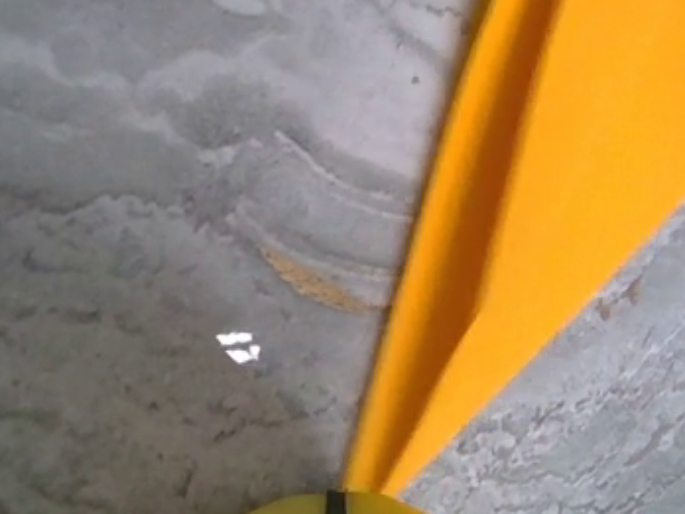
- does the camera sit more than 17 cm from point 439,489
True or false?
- false
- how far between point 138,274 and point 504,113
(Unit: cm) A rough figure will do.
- Best guess: 5 cm.
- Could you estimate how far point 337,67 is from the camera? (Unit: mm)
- I'd say 79 mm.
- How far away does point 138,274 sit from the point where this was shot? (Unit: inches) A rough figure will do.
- It's 3 in away.
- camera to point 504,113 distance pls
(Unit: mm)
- 94 mm, roughly.
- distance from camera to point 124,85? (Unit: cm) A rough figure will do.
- 7 cm or so.
